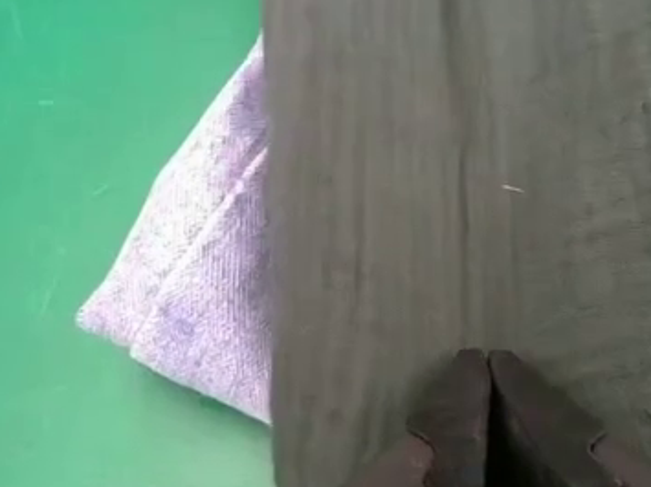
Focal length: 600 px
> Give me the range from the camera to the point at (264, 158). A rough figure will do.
Depth: 14 cm.
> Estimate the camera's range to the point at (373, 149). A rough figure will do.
14 cm.
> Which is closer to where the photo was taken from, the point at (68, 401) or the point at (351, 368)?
the point at (351, 368)
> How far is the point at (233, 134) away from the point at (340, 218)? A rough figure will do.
roughly 3 cm
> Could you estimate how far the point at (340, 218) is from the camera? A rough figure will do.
Roughly 13 cm.
